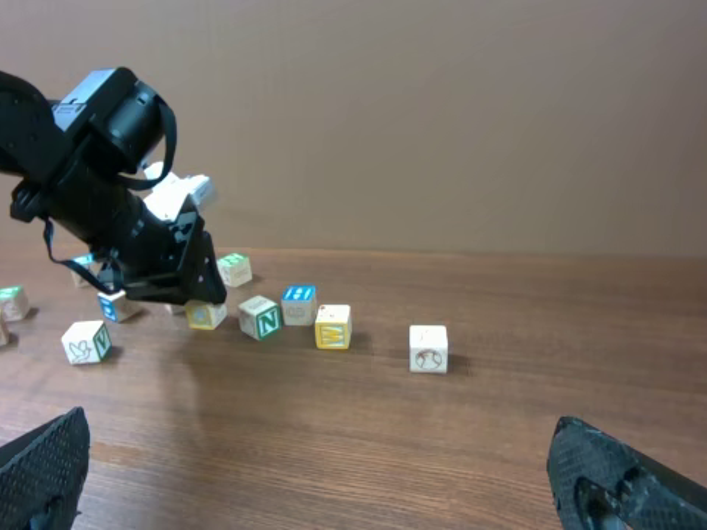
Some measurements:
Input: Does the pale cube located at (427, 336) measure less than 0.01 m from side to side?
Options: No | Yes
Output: No
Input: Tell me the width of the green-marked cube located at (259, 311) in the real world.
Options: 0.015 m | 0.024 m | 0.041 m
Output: 0.041 m
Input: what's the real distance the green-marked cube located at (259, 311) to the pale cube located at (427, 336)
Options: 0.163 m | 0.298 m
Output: 0.163 m
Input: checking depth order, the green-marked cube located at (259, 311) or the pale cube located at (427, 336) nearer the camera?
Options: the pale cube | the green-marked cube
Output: the pale cube
